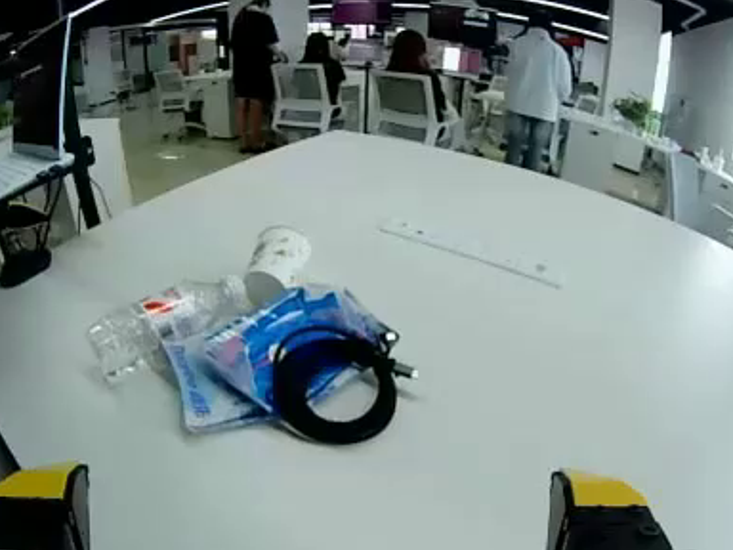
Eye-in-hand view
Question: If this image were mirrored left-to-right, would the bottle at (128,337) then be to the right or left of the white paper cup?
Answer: right

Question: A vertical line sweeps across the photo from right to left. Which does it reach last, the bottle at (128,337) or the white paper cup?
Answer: the bottle

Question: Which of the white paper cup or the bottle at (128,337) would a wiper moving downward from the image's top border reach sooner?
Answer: the white paper cup

